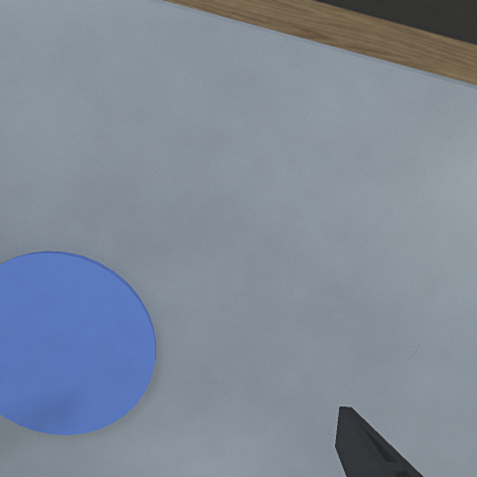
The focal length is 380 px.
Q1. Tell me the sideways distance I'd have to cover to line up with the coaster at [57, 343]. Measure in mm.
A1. 59 millimetres to the left

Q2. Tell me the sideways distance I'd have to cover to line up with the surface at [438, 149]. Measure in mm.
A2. 112 millimetres to the right

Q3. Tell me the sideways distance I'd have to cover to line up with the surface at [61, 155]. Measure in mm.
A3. 51 millimetres to the left

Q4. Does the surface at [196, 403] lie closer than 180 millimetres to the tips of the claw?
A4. Yes

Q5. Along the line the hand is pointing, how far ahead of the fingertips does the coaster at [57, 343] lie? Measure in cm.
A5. Roughly 7.0 centimetres

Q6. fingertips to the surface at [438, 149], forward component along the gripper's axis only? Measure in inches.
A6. Roughly 3.0 inches

